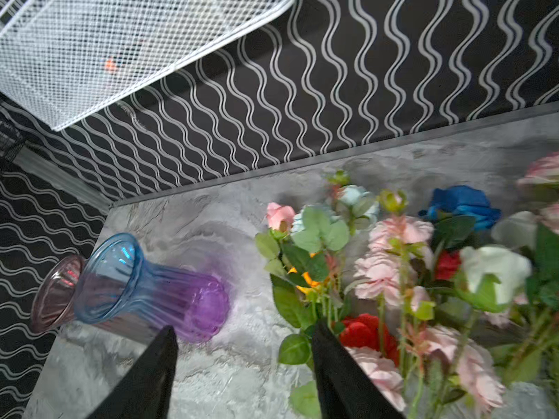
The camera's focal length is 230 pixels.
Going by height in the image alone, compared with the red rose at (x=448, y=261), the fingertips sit lower.
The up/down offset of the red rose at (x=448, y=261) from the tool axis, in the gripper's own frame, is 9.3 cm down.
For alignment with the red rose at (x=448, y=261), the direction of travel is right.
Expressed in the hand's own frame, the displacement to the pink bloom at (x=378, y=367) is 13.2 cm right, 15.3 cm down and 8.1 cm forward.
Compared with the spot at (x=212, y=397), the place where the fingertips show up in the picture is higher.
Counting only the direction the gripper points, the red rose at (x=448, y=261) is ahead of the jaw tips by 16.3 cm.
